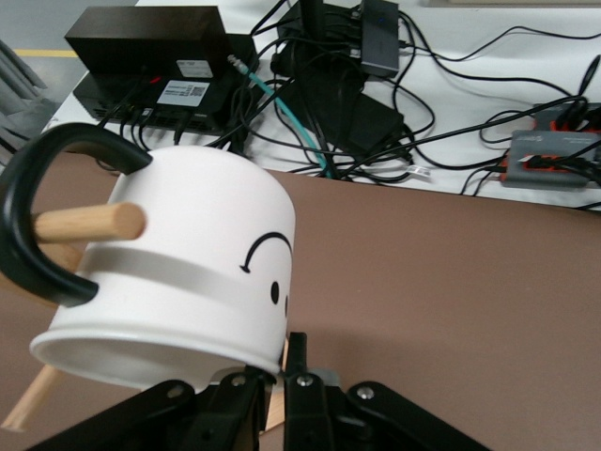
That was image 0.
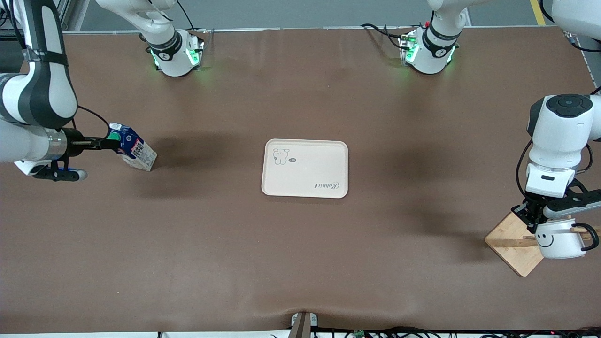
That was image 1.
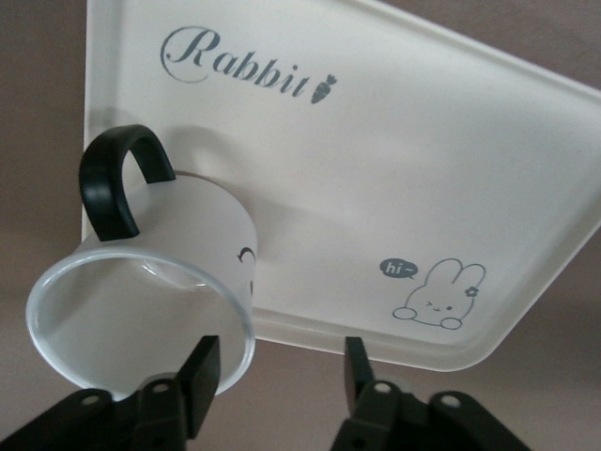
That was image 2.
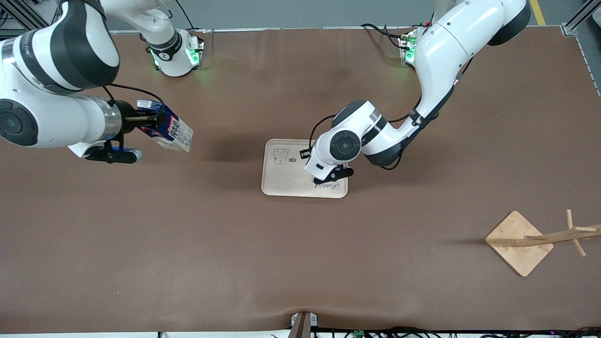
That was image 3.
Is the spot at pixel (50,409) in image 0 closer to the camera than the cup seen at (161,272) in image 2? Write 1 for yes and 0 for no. 0
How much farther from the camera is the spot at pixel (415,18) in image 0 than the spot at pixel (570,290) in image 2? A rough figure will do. 15 inches
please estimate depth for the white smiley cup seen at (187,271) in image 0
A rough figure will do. 5 inches
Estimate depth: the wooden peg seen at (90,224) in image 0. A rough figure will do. 4 inches
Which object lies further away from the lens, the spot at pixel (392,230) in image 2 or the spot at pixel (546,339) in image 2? the spot at pixel (546,339) in image 2
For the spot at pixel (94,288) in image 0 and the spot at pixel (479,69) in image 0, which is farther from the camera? the spot at pixel (479,69) in image 0
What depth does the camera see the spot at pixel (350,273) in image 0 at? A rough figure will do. 17 inches
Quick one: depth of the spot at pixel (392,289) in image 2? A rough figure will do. 10 inches
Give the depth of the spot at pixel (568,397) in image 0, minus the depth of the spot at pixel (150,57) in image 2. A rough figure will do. 7 inches
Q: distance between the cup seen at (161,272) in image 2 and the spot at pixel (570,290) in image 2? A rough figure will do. 12 inches
